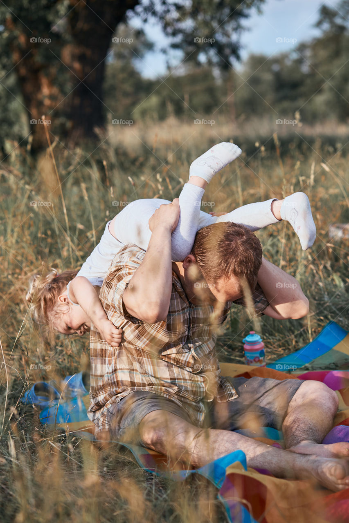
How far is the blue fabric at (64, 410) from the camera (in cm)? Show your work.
Edges: (39, 415), (86, 409)
Real size ~ 13.6 cm
Size in the image = sqrt((86 - 39)**2 + (415 - 409)**2) = 47 px
Focal length ~ 1290 px
Depth = focal length * real size / size in the image = 1290 * 13.6 / 47 = 373.3 cm
